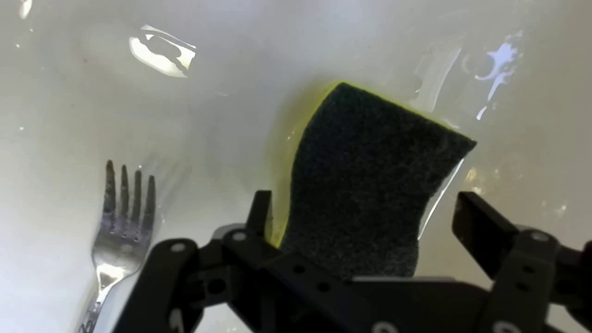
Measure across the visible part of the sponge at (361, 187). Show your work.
True size: about 7.3 cm
Edges: (295, 155), (421, 216)
Apparent size = sqrt((421 - 295)^2 + (216 - 155)^2) = 140 px
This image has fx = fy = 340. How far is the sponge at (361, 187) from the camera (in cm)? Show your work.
Distance = focal length * true size / apparent size = 340 * 7.3 / 140 = 17.7 cm
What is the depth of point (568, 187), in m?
0.184
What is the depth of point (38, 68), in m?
0.159
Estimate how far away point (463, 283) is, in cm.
9.5
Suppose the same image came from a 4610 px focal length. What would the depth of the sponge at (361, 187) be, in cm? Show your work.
Distance = focal length * true size / apparent size = 4610 * 7.3 / 140 = 240.4 cm
